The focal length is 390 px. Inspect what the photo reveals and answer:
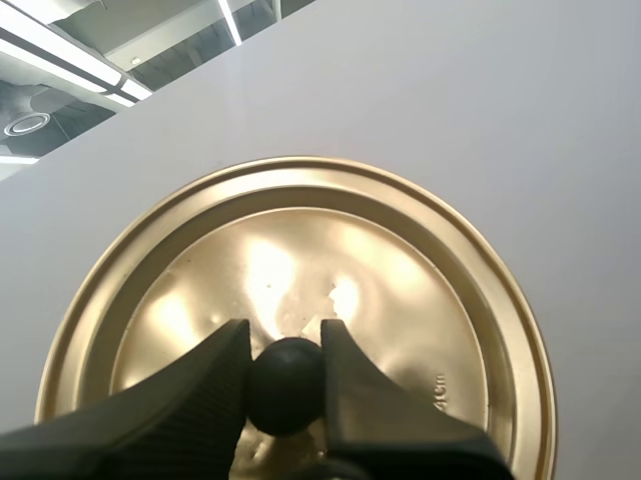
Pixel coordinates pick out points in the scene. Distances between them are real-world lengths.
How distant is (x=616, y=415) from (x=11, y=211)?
343 mm

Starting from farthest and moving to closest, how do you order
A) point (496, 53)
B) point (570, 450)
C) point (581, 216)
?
point (496, 53)
point (581, 216)
point (570, 450)

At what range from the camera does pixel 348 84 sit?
0.25 meters

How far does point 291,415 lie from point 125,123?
219mm

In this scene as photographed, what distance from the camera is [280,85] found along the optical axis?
0.25 m

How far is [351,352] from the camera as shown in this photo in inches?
3.86

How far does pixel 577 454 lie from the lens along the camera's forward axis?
17.1 centimetres

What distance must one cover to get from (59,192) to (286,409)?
8.26 inches

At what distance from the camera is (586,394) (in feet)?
0.58

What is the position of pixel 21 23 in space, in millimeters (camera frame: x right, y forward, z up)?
(-419, 531, 294)

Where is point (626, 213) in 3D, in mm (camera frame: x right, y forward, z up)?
(160, 207, 13)

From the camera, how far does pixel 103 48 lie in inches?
26.22

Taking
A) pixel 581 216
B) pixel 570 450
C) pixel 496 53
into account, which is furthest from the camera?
pixel 496 53

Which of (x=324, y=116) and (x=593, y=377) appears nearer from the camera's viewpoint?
(x=593, y=377)

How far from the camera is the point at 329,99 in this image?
0.25 meters

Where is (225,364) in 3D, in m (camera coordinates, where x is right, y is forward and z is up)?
(-0.027, 0.102, -0.033)

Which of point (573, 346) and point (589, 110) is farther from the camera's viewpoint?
point (589, 110)

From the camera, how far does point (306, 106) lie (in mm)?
245

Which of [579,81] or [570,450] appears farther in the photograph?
[579,81]

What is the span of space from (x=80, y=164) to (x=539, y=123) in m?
0.28

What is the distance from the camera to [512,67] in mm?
245

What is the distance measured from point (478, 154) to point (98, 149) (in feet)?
0.77

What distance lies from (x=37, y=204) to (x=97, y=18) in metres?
0.53
